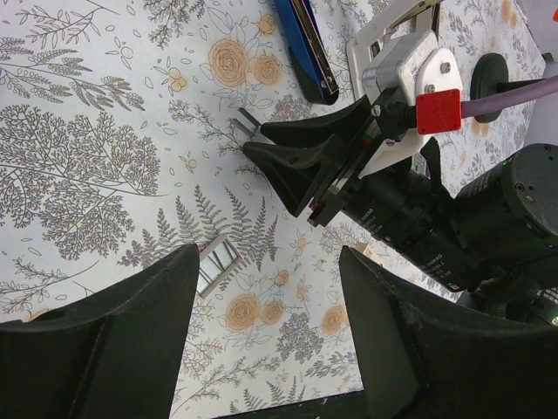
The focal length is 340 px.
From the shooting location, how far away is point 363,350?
4.45 inches

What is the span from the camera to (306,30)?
1.002ft

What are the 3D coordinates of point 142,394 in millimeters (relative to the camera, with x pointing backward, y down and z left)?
(-88, 47, 34)

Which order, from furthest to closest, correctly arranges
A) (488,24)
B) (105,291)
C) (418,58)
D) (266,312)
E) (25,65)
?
(488,24), (266,312), (25,65), (418,58), (105,291)

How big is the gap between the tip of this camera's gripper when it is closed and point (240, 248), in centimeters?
18.9

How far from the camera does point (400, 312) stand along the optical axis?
8.2 centimetres

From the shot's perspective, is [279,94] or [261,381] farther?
[261,381]

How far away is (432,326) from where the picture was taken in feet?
0.216

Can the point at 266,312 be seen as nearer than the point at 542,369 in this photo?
No

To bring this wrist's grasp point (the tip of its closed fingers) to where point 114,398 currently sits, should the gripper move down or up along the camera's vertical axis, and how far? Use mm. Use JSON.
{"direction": "down", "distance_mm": 22}

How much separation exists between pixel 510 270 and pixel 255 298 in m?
0.228

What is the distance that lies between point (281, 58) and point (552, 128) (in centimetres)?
75.4

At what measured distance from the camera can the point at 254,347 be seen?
368 millimetres

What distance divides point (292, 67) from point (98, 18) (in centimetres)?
17.4

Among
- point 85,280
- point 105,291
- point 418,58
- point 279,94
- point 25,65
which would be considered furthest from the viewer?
point 279,94

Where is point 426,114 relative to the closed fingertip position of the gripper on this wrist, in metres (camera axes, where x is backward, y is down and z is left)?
(-0.005, -0.062, -0.071)

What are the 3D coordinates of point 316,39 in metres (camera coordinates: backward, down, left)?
(-0.313, -0.159, -0.040)

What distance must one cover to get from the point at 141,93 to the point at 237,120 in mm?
86

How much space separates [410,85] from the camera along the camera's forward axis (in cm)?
16.5

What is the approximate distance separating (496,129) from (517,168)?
58.3 centimetres

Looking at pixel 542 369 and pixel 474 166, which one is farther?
pixel 474 166

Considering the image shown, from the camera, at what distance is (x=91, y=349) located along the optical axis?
6.3cm

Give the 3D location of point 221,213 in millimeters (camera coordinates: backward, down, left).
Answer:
(-316, 1, 46)

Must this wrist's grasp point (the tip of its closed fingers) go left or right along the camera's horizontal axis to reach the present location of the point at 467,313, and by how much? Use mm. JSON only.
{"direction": "right", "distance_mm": 46}

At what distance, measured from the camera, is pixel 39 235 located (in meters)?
0.232

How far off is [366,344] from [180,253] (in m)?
0.073

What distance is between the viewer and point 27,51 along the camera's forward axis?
0.212 metres
